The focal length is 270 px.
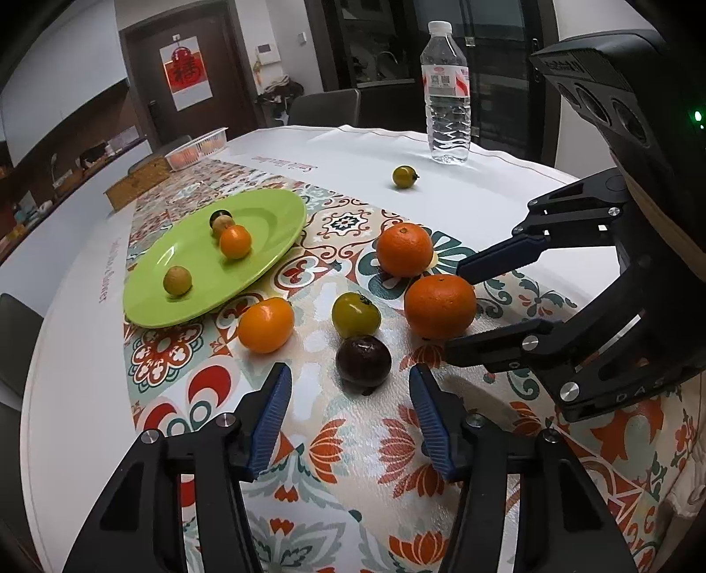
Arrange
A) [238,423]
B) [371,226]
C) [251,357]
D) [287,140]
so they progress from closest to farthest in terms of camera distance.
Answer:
[238,423]
[251,357]
[371,226]
[287,140]

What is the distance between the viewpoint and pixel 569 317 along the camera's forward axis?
139 millimetres

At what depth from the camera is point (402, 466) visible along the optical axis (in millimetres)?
106

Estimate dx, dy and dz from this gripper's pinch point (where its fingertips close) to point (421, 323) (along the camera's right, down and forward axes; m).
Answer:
(0.037, -0.023, 0.004)

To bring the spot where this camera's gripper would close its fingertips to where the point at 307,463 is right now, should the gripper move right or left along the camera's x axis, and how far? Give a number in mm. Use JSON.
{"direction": "left", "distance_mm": 20}

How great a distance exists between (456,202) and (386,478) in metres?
0.259

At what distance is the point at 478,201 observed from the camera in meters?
0.255

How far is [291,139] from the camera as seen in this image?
61.8 centimetres

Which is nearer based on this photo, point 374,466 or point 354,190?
point 374,466

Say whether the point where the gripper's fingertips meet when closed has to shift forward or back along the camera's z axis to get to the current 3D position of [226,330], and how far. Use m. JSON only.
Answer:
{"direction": "forward", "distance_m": 0.052}

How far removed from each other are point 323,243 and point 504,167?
0.310 metres

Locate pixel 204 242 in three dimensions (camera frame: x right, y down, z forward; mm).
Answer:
(-167, -65, 274)

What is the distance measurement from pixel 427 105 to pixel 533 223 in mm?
284

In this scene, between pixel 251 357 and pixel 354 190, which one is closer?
pixel 251 357

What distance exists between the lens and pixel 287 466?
11.4cm

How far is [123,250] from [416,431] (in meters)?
0.529

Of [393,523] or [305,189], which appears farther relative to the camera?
[305,189]

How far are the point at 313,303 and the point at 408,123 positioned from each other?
2.565m

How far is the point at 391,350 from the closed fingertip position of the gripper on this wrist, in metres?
0.032

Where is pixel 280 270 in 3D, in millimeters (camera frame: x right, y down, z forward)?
(-57, -24, 220)

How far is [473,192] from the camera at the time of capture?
0.889 feet

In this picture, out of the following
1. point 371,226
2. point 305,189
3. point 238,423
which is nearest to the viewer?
point 238,423

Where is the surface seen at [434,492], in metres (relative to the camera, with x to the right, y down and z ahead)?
(0.038, 0.086, 0.094)

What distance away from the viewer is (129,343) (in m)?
0.190

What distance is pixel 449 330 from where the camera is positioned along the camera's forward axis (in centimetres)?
13.1

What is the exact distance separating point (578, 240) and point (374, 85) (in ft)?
7.644

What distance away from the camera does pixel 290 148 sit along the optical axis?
546 mm
